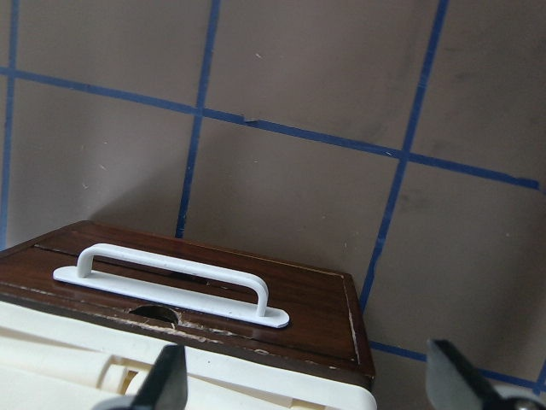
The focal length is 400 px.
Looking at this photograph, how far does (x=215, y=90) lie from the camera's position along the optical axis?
0.453m

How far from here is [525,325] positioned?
1.537 ft

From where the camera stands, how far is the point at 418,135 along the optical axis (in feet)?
1.440

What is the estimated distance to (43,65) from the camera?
46.9 cm

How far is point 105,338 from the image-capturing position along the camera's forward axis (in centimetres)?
27.9

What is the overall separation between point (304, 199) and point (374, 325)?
0.180 m

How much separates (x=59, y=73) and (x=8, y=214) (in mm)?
198

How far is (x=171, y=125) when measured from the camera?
0.467 meters

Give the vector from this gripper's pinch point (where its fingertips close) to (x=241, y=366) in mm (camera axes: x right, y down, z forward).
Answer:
(-36, 55, 119)

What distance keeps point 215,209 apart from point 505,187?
332 mm

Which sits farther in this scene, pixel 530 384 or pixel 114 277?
pixel 530 384

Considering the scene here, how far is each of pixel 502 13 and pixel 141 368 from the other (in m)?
0.468

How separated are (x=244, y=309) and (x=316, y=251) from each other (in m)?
0.167

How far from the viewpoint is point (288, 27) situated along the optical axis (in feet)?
1.414

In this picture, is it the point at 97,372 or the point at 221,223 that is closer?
the point at 97,372

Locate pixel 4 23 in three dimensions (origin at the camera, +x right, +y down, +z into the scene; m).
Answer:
(-0.318, -0.216, 0.463)

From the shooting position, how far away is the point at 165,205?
0.488 metres

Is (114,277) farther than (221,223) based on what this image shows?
No

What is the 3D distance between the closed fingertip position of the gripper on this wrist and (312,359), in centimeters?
14.0

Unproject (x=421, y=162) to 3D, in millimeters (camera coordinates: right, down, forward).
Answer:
(165, -49, 444)

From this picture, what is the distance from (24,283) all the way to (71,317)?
2.32 inches

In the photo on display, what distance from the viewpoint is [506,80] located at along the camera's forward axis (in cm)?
41.8

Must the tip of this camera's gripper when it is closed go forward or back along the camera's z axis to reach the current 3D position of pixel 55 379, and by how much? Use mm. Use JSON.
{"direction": "forward", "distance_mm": 75}

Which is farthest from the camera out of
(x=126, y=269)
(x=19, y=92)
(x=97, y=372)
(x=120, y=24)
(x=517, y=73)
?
(x=19, y=92)

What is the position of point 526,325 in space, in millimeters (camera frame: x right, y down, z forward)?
(300, 141, 468)

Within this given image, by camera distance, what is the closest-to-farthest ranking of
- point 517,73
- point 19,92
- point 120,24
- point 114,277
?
point 114,277, point 517,73, point 120,24, point 19,92

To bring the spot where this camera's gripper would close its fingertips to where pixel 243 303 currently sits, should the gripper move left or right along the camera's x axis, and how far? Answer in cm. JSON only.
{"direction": "left", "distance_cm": 3.9}
